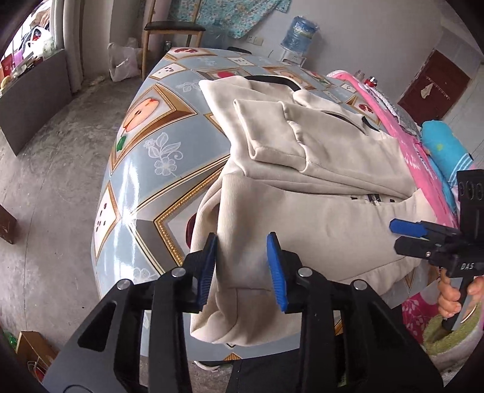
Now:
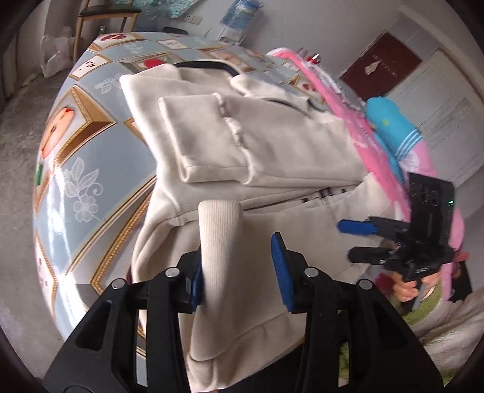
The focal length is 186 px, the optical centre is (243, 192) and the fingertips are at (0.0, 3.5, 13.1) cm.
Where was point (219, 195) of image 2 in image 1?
[280, 173]
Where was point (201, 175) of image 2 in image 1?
[266, 155]
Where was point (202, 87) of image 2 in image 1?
[269, 97]
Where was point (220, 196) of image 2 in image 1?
[281, 174]
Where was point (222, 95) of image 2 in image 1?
[286, 103]
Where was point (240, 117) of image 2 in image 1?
[301, 122]
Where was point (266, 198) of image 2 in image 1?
[318, 186]
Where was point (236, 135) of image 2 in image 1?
[296, 134]
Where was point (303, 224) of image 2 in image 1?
[351, 214]
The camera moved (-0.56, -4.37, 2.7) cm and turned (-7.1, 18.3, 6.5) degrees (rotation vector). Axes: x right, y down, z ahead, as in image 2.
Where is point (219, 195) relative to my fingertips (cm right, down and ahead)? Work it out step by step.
Match in image 1: (280, 173)
Lens distortion: small
With the camera's turn undone = (280, 173) rotated by (7.1, -18.3, -6.5) degrees = (216, 149)
Disparity in y = 149 − 195 = -46 px
Pixels from centre = 149 − 192 = -43 px
Depth = (focal length × move down − pixels from centre × move ahead) ÷ disparity = (186 × (-4.37) − (-43) × 2.7) ÷ (-46) = (-812.82 − (-116.1)) ÷ (-46) = -696.72 ÷ (-46) = 15.1 cm
Right of the camera = (x − centre x) × depth ÷ focal length = (219 − 243) × 15.1 ÷ 186 = -1.9 cm
Down from the camera = (y − centre y) × depth ÷ focal length = (195 − 192) × 15.1 ÷ 186 = 0.2 cm
Offset = (right, down, depth) − fingertips = (-1.9, 0.2, 15.1) − (0.0, 3.5, 13.1) = (-1.9, -3.3, 2.0) cm
Between the fingers? no
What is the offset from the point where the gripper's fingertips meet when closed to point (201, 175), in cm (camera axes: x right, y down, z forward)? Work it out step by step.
Match in image 1: (266, 155)
Lens distortion: small
With the camera's turn undone = (266, 155) rotated by (7.1, -18.3, -6.5) degrees = (200, 130)
Disparity in y = 130 − 175 = -45 px
Pixels from centre = 130 − 192 = -62 px
Depth = (focal length × move down − pixels from centre × move ahead) ÷ disparity = (186 × (-4.37) − (-62) × 2.7) ÷ (-45) = (-812.82 − (-167.4)) ÷ (-45) = -645.42 ÷ (-45) = 14.3 cm
Right of the camera = (x − centre x) × depth ÷ focal length = (201 − 243) × 14.3 ÷ 186 = -3.2 cm
Down from the camera = (y − centre y) × depth ÷ focal length = (175 − 192) × 14.3 ÷ 186 = -1.3 cm
Offset = (right, down, depth) − fingertips = (-3.2, -1.3, 14.3) − (0.0, 3.5, 13.1) = (-3.2, -4.8, 1.2) cm
Between the fingers? no
